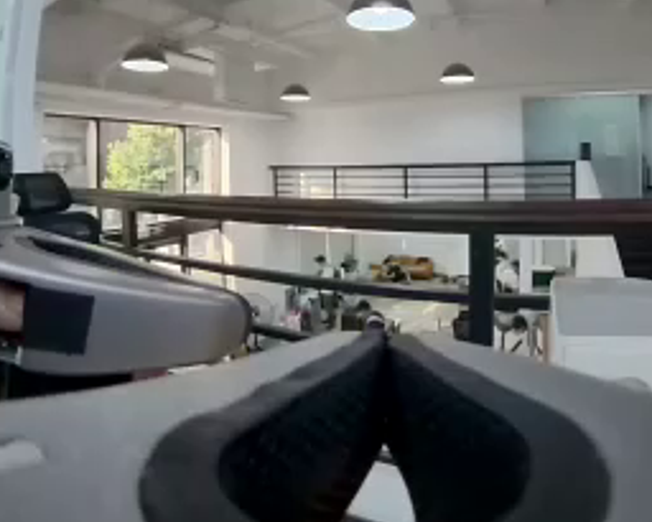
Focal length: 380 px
In the real scene, the surface at <215, 347> and the surface at <345, 212> are separated by 87.2 cm, point to point.
Along the camera's viewing axis, the surface at <184, 355> is 15.4 cm out.
The z-distance from the camera to the surface at <574, 29> is 435.5 cm.
By my estimate, the surface at <500, 47> is 488.5 cm from the camera.
From the viewpoint of this photo, the surface at <632, 286> is 60.4 cm away.
The surface at <215, 347> sits 16.0 cm from the camera.
The surface at <441, 210> sits 90.4 cm from the camera.
The surface at <345, 212> lies at roughly 101.2 cm from the camera.
